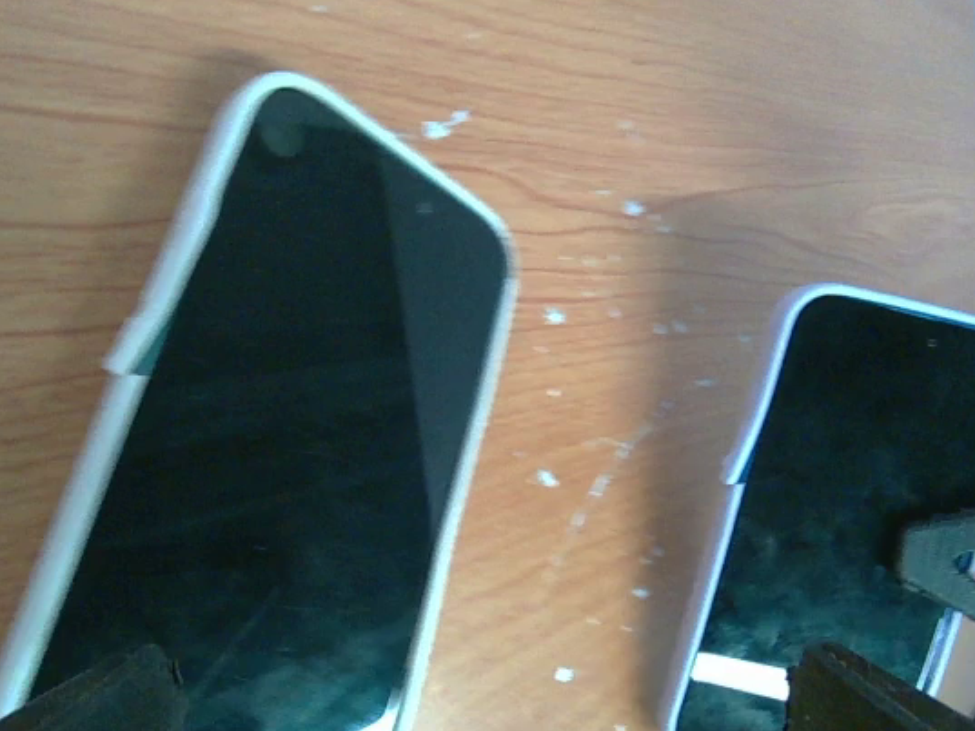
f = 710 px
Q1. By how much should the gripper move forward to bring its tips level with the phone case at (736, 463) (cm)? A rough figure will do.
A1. 11 centimeters.

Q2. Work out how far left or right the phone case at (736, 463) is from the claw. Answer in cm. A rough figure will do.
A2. About 7 centimeters to the right.

